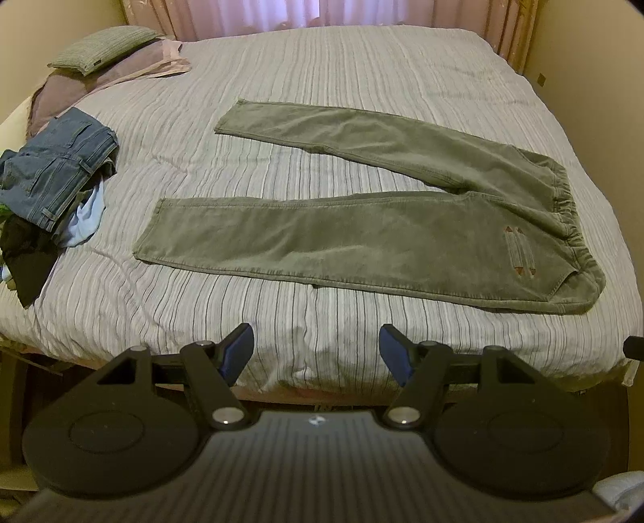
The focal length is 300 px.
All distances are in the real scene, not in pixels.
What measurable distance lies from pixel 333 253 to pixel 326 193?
0.14 meters

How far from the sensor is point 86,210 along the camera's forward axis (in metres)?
0.53

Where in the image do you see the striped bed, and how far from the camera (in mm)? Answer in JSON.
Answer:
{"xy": [322, 72], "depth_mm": 800}

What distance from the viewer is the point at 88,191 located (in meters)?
0.54

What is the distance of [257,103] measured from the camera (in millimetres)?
725

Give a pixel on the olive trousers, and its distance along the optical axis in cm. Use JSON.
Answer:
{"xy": [362, 237], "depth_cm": 48.8}

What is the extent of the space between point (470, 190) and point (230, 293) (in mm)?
480

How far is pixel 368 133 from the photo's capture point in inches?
25.44

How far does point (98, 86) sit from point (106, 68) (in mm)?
77

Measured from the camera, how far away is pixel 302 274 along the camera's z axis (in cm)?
45.1

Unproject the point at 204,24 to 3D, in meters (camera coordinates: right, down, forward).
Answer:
(-0.730, -1.463, 1.285)

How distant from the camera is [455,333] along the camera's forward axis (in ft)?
1.27

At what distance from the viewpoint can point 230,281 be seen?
45.4cm

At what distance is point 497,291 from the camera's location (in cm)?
41.9

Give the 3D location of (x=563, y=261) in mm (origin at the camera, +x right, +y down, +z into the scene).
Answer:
(443, -7, 430)

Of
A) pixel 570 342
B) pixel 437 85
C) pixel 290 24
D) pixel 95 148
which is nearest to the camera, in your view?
pixel 570 342

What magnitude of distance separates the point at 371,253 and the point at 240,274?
0.21 m

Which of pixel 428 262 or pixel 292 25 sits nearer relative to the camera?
pixel 428 262
